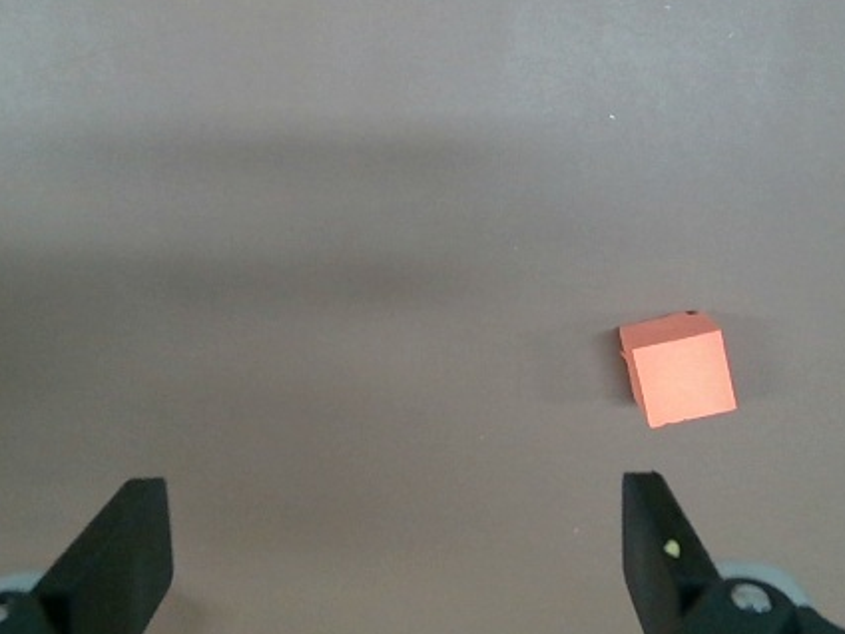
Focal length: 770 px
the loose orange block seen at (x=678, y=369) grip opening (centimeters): 6.7
